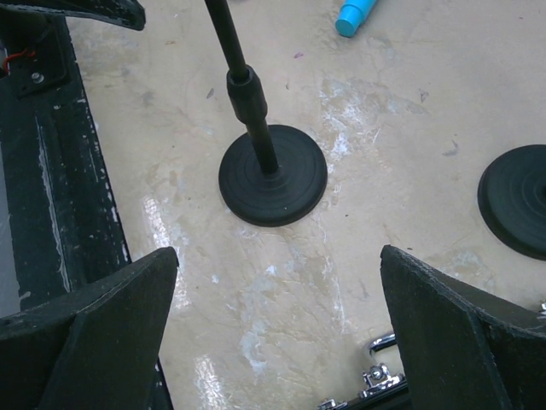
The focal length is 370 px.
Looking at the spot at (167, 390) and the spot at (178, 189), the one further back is the spot at (178, 189).
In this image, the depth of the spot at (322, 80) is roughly forty-two centimetres.
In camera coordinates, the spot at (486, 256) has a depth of thirty-two centimetres.
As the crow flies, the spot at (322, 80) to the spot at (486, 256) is twenty-five centimetres.
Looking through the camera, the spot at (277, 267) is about thirty-four centimetres away.
